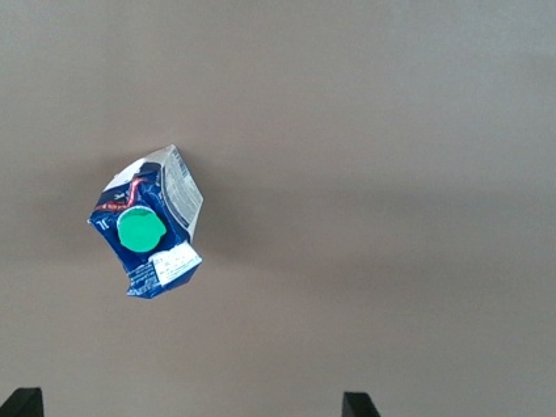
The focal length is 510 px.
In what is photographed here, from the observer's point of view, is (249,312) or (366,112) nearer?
(366,112)

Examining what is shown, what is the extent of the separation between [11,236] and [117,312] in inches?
5.79

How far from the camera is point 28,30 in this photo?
487mm

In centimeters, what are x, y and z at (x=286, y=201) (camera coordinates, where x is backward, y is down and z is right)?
(-57.3, -0.8, 0.8)

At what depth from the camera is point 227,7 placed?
1.675 feet

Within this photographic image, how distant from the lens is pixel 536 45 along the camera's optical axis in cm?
56.9

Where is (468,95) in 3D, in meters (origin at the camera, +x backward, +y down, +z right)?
(-0.572, -0.123, 0.205)

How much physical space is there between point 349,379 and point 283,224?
0.225 meters

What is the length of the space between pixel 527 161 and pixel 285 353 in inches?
14.14

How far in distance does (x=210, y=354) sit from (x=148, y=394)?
0.094 m

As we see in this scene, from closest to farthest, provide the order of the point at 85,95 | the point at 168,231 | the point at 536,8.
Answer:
the point at 168,231
the point at 85,95
the point at 536,8

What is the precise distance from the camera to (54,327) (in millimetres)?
571

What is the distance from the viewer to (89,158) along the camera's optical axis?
52.8 cm

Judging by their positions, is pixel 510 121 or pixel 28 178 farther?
pixel 510 121

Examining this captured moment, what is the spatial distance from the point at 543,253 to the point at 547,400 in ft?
0.703

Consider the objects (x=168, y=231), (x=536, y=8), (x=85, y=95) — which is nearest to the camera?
(x=168, y=231)

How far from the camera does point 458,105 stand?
22.59 inches

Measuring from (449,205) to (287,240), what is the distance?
191mm

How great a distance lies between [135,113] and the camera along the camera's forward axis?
52.4 cm

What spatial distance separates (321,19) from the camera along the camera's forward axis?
0.528 meters

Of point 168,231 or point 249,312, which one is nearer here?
point 168,231

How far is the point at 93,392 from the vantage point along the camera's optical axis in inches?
23.66

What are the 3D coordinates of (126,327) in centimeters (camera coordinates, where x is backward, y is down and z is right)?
(-58.4, 14.1, -18.0)
